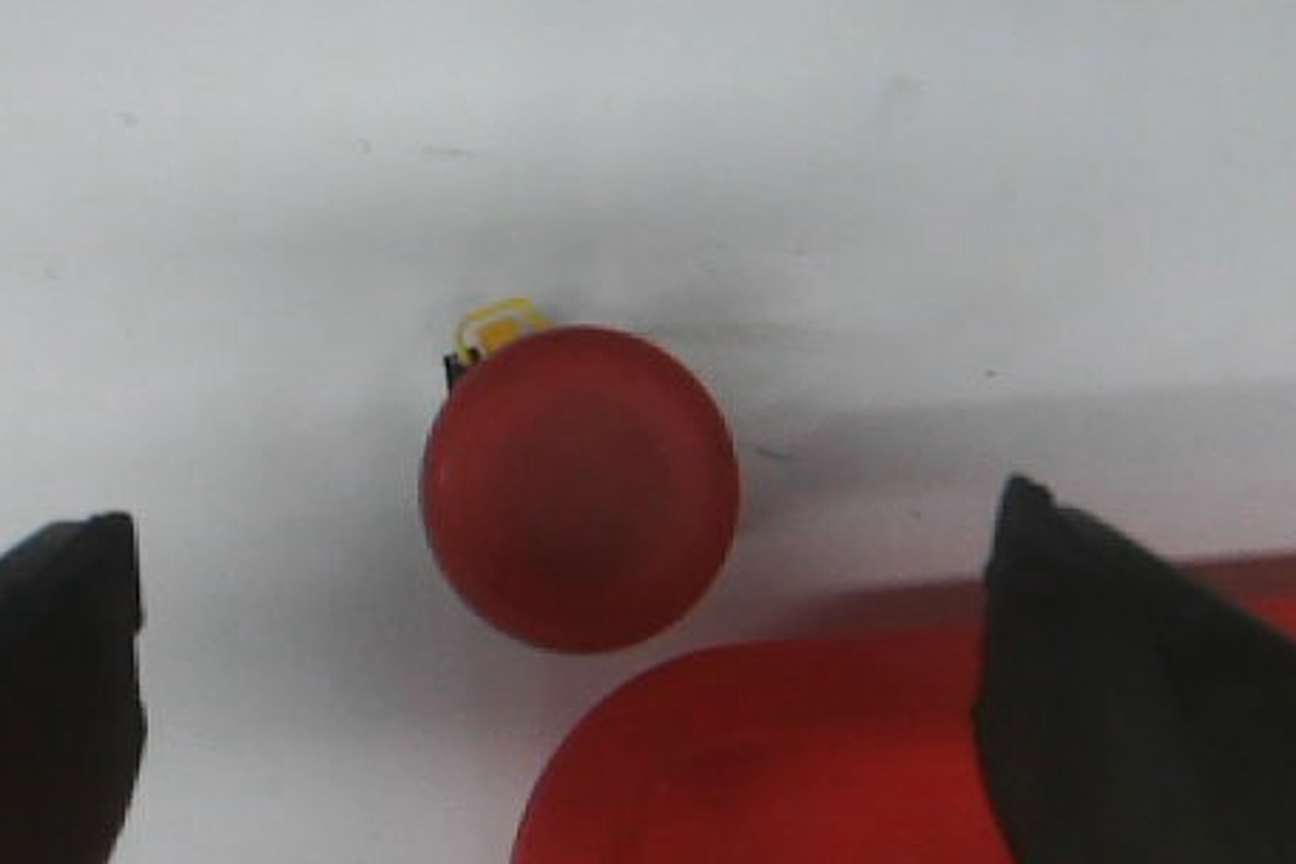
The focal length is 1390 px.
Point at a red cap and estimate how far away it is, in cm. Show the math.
Location: (584, 487)
Opposite edges: (531, 643), (624, 330)
Span in pixels = √((624 - 531)² + (643 - 330)²) = 327 px
Physical span ≈ 4.0 cm
Depth = focal length · physical span / span in pixels = 1390 · 4.0 / 327 = 17.0 cm
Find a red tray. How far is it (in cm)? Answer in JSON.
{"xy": [842, 839], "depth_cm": 24.1}
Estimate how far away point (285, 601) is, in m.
0.240
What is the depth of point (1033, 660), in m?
0.103
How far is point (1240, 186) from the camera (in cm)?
26.2
